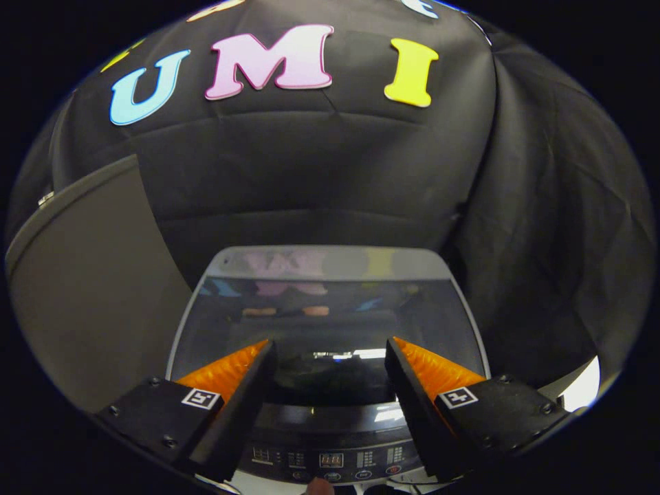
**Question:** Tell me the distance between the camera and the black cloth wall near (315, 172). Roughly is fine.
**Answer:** Estimated at 60cm.

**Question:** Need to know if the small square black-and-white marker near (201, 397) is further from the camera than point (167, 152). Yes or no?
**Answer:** no

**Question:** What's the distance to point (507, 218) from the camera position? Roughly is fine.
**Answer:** About 55cm from the camera.

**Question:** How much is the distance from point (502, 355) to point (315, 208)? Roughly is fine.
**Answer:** Just about 86cm.

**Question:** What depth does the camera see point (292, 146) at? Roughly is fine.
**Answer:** 55cm or so.

